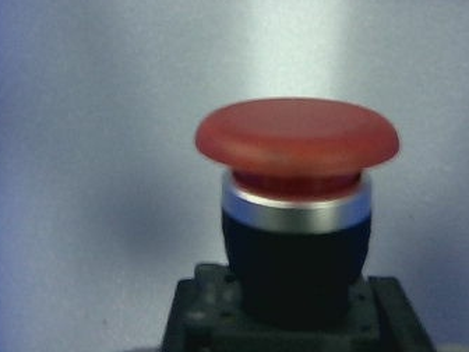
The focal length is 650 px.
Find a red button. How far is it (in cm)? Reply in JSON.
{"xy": [286, 145], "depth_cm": 12.9}
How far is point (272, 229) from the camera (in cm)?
12.7
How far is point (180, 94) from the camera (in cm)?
18.3
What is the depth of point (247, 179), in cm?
13.4
